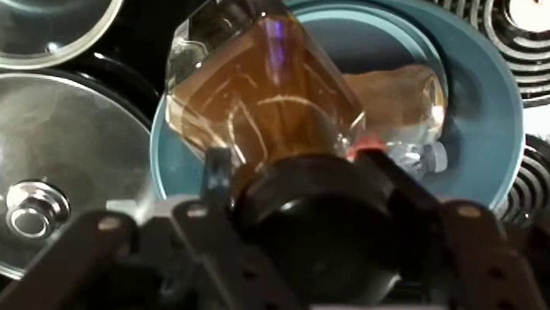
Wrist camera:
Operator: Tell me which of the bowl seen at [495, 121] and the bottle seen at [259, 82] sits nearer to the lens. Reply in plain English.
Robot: Checking the bowl seen at [495, 121] against the bottle seen at [259, 82], the one with less depth is the bottle.
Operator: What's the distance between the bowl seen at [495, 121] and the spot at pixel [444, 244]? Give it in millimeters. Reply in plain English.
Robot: As the crow flies, the bowl seen at [495, 121] to the spot at pixel [444, 244] is 416 millimeters.
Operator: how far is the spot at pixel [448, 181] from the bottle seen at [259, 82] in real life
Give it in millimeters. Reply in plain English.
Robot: Between the bottle seen at [259, 82] and the spot at pixel [448, 181], the distance is 417 millimeters.
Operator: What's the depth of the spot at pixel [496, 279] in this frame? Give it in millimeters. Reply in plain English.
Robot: The estimated depth of the spot at pixel [496, 279] from the camera is 101 millimeters.
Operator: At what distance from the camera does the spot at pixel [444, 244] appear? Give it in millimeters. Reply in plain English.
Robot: Measured from the camera, the spot at pixel [444, 244] is 113 millimeters away.
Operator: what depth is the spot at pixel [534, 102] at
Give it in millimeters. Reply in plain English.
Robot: The spot at pixel [534, 102] sits 615 millimeters from the camera.
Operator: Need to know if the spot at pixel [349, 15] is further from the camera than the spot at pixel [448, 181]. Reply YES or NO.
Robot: NO
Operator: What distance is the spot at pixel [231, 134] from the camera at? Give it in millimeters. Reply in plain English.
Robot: The camera is separated from the spot at pixel [231, 134] by 175 millimeters.
